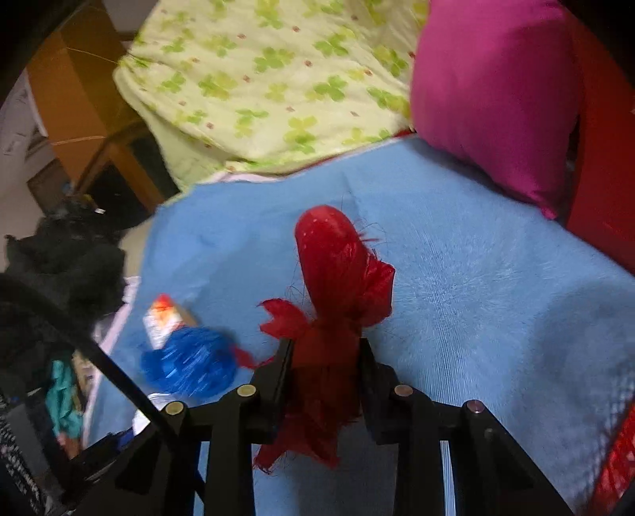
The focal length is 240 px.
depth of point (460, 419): 6.4 centimeters
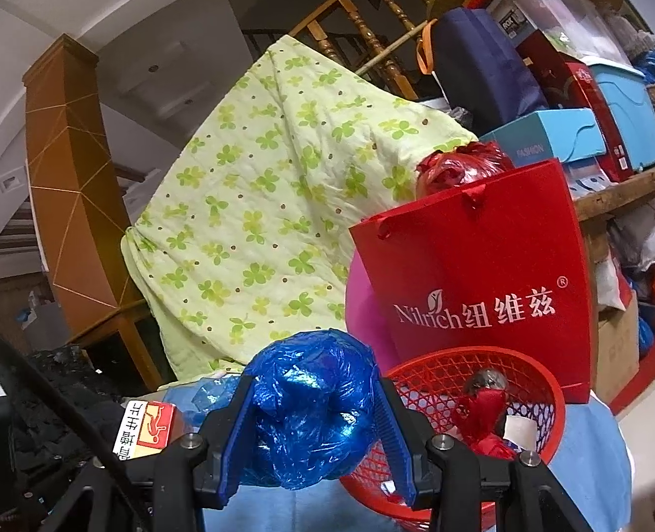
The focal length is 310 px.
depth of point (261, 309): 118.6 centimeters
